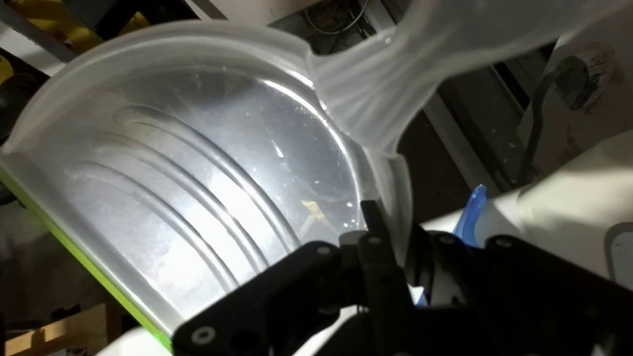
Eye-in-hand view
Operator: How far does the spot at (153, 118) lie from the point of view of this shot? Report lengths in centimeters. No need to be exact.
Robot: 20 centimeters
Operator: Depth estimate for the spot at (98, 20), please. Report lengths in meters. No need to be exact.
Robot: 0.95 meters
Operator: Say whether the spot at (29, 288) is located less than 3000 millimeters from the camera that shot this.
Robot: Yes
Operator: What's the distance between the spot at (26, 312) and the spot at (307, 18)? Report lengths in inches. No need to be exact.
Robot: 66 inches
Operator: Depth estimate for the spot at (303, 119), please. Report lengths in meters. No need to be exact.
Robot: 0.19 meters
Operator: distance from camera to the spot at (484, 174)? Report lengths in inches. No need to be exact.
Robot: 40 inches
